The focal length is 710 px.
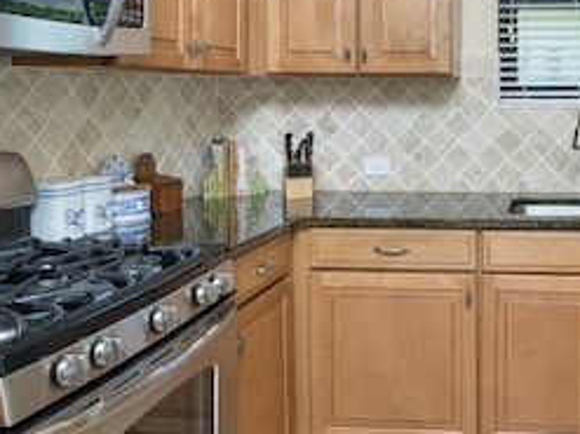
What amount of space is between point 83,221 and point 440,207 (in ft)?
4.06

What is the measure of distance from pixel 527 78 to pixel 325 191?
104 centimetres

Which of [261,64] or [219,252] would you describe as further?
[261,64]

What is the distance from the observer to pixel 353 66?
9.33ft

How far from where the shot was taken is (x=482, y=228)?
248 cm

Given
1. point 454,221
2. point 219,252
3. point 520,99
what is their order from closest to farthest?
point 219,252
point 454,221
point 520,99

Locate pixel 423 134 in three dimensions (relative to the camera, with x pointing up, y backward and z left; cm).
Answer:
(36, -312, -59)

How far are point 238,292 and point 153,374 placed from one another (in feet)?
1.98

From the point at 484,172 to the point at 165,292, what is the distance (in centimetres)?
175

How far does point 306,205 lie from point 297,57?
598 millimetres

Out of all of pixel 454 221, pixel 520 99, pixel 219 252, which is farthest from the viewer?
pixel 520 99

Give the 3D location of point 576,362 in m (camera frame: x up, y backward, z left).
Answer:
(-0.53, -2.48, -1.02)

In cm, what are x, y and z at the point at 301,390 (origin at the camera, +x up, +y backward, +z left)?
(-63, -278, -7)

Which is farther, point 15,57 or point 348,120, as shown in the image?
point 348,120

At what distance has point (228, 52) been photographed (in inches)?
110

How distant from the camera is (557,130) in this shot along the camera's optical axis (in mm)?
2939

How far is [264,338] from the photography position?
2.51 metres

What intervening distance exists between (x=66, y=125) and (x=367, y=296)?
45.3 inches

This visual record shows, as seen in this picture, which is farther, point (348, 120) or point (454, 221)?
point (348, 120)

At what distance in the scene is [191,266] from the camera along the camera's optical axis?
6.16 ft

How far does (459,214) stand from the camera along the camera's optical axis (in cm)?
260

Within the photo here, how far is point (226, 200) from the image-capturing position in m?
3.08

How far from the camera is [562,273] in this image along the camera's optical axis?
2437mm
